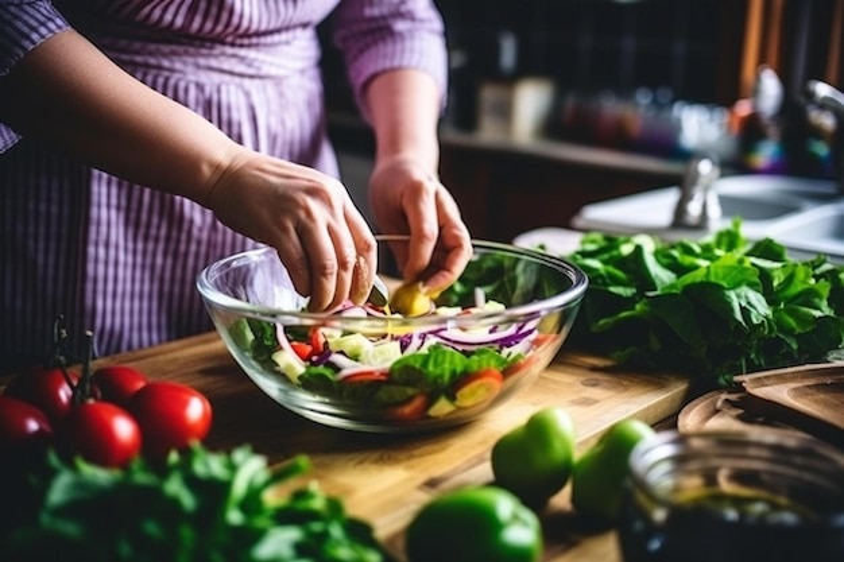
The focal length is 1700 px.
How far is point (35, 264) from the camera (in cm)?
160.1
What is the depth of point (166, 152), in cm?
129.1
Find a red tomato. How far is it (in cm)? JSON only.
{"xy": [100, 434], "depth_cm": 107.8}
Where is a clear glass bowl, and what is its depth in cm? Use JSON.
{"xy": [421, 347], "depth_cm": 125.4}
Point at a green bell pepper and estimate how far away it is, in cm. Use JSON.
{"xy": [606, 472], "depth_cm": 109.9}
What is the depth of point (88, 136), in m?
1.307
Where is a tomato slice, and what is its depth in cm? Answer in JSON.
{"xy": [479, 387], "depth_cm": 121.4}
